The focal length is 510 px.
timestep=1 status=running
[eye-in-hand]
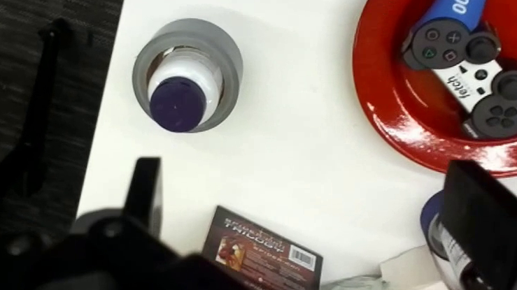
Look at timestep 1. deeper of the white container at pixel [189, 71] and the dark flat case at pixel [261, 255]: the dark flat case
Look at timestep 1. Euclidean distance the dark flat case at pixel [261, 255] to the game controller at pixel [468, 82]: 28 cm
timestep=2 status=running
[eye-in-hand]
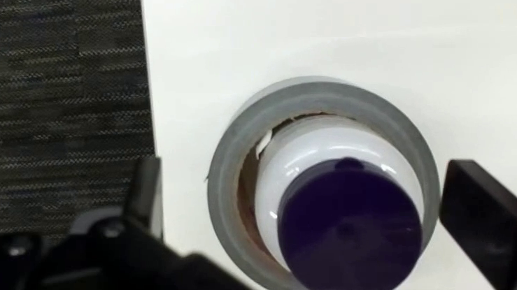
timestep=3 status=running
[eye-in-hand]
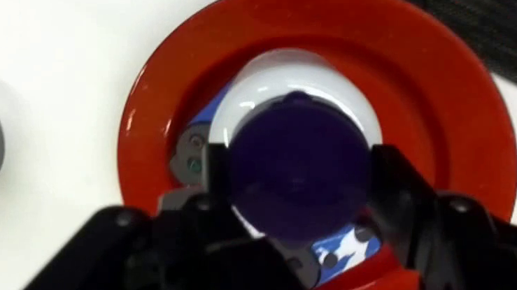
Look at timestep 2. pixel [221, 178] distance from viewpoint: 24 cm
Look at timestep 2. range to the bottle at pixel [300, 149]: 19 cm
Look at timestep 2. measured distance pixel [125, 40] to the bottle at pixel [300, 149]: 89 cm
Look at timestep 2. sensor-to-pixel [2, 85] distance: 103 cm
